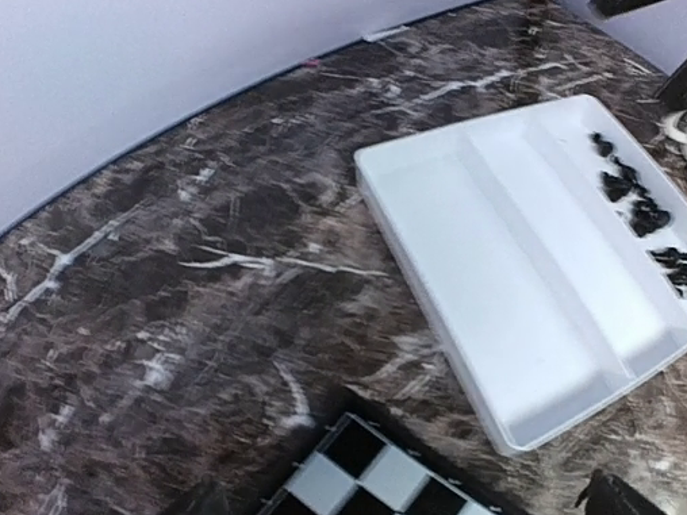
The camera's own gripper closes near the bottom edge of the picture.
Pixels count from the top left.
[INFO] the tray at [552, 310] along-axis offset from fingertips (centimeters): 23.8
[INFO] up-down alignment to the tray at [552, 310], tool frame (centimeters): down by 8.5
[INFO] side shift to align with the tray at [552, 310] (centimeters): right by 11.7
